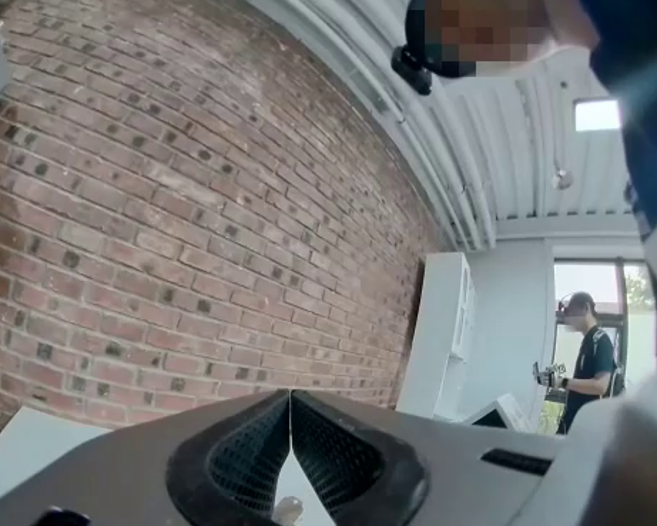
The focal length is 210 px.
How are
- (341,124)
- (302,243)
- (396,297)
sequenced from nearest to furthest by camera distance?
1. (302,243)
2. (341,124)
3. (396,297)

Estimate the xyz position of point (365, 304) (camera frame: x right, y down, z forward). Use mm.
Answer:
(186, 202, 1063)

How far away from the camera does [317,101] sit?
0.910m

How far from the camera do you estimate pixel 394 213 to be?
133.6cm

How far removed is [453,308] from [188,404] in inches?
57.03

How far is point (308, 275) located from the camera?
79.9 centimetres

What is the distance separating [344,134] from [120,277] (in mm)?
1105

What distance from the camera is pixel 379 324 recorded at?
1161 mm

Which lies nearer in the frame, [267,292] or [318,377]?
[267,292]

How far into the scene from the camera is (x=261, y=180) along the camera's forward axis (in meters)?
0.672

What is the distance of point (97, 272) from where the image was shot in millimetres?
322

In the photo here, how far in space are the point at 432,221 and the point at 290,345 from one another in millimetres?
1722

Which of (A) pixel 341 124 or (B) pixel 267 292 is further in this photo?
(A) pixel 341 124

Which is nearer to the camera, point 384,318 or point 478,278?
point 384,318

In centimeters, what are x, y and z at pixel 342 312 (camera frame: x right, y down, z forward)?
(6.5, 21.7, 93.2)

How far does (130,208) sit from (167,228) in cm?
10.7

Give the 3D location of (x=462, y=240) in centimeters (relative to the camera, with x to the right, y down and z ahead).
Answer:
(152.6, -27.9, 235.6)

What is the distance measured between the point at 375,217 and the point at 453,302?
737 mm

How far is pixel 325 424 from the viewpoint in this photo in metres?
0.070

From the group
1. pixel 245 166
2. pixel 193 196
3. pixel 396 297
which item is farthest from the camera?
pixel 396 297

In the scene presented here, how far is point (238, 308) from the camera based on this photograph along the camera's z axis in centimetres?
58.7

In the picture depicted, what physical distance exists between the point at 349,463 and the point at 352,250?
0.960 m

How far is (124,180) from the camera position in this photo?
1.231ft
